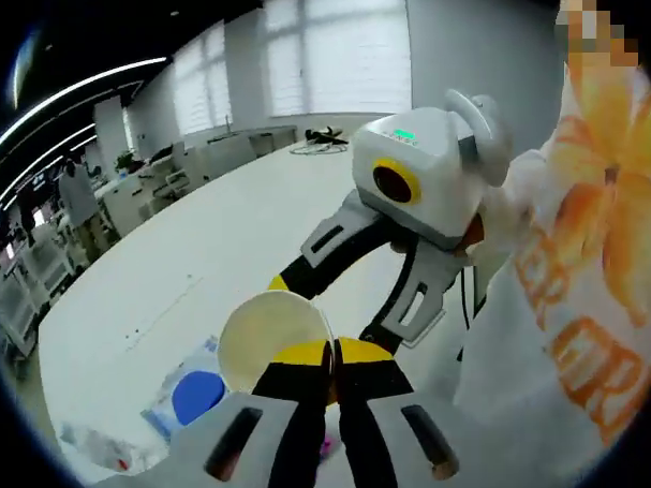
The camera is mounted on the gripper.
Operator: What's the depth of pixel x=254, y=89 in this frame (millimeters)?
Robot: 2350 millimeters
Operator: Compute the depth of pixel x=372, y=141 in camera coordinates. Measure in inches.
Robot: 4.0 inches
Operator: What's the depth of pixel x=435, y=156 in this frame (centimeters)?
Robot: 8.5 centimeters
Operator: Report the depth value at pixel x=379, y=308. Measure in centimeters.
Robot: 38.7 centimeters
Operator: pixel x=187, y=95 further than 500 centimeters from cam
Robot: no
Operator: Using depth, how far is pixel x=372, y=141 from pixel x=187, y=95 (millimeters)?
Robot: 4507 millimeters
